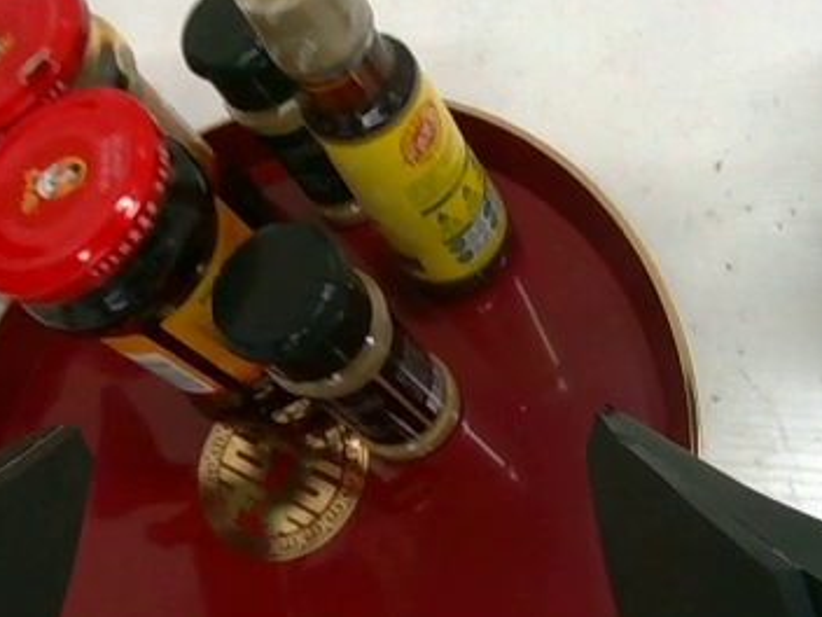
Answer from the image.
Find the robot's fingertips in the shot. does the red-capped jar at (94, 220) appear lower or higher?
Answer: Higher.
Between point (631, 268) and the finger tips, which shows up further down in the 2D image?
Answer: The finger tips.
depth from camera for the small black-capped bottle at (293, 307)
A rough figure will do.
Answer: 0.24 m.
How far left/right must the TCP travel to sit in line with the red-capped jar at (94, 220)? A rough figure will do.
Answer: 0.06 m left.
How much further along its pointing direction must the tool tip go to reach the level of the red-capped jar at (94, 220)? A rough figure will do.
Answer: 0.09 m.
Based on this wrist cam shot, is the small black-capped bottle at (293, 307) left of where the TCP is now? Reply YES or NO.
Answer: YES.
